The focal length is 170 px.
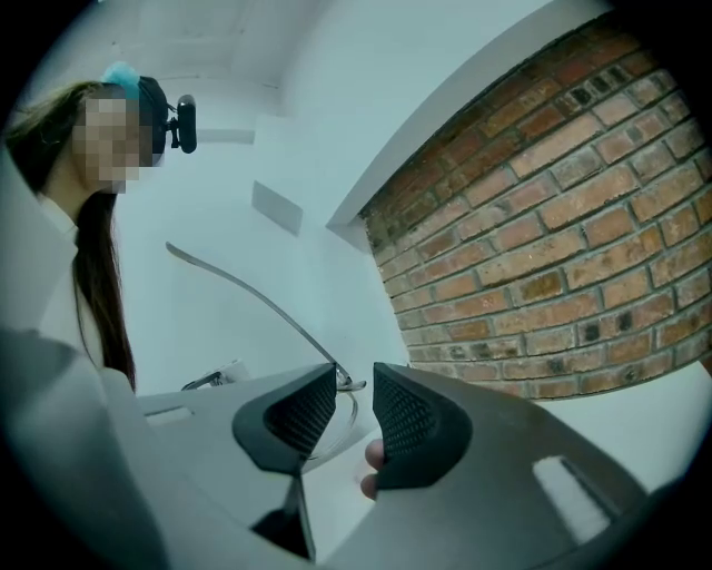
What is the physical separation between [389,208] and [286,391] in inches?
22.00

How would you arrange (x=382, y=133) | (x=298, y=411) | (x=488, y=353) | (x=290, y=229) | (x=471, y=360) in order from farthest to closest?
(x=290, y=229), (x=471, y=360), (x=488, y=353), (x=382, y=133), (x=298, y=411)

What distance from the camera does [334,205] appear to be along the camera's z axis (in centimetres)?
49.7

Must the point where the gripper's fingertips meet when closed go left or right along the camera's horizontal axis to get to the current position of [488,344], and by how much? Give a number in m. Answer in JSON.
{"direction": "right", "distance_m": 0.325}

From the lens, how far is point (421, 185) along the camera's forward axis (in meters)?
0.413

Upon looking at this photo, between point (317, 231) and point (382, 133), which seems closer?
point (382, 133)

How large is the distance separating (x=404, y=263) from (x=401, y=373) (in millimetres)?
458

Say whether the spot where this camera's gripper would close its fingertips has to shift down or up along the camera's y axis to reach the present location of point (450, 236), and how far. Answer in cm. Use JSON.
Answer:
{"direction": "up", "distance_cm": 17.0}

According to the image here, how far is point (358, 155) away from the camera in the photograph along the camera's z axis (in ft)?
1.195

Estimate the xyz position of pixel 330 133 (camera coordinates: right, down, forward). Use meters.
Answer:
(-0.083, -0.475, 0.421)

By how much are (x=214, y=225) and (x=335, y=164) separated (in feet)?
1.695

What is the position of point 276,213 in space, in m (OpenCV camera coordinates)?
(-0.319, -0.278, 0.597)

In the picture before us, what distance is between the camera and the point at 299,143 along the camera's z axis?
551 mm

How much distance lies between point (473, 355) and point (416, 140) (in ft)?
1.804

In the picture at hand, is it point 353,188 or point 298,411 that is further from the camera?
point 353,188

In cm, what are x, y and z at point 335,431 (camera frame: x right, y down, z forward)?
(-6.8, 46.1, 41.9)

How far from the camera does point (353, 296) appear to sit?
0.543 m

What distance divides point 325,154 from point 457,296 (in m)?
0.585

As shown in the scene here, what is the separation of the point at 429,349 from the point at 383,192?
533 mm

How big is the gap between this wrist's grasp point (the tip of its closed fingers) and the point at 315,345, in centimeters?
50.5

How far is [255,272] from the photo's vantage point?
54.7 centimetres

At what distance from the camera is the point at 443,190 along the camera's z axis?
1.207 ft

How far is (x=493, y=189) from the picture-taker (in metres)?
0.276

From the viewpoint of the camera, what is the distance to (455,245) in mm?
374

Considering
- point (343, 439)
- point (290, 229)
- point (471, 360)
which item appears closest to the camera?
point (471, 360)

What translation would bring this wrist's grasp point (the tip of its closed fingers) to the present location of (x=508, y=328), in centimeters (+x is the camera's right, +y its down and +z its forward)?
(34.5, 4.9, 18.4)

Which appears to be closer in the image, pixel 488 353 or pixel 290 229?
pixel 488 353
